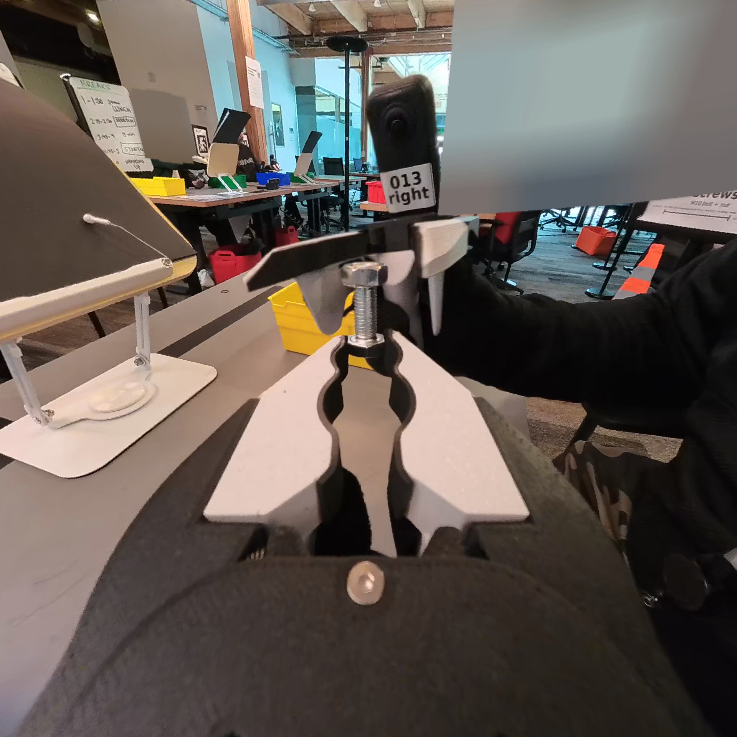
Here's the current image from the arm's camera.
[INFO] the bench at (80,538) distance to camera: 0.284 m
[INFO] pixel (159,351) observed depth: 0.555 m
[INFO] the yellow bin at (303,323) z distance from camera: 0.508 m
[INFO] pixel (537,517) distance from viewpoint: 0.062 m
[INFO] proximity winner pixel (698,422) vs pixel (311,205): Pixel (698,422)
